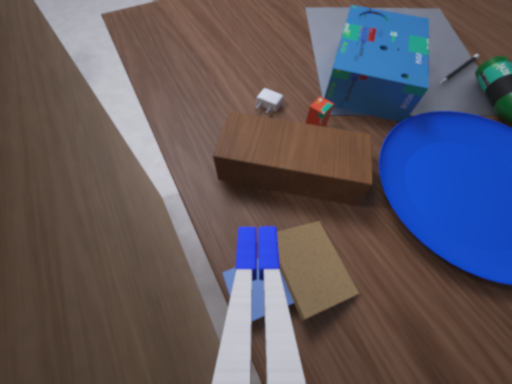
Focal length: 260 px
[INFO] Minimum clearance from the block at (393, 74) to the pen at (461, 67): 6 centimetres
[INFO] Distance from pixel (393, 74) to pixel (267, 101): 19 centimetres
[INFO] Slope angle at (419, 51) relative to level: 0°
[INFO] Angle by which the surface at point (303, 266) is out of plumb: 70°
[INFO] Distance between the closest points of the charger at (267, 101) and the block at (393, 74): 7 centimetres
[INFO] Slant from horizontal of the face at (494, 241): 0°
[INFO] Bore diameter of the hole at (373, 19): 5 centimetres
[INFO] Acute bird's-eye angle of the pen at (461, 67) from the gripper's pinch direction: 39°
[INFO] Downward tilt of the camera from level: 61°
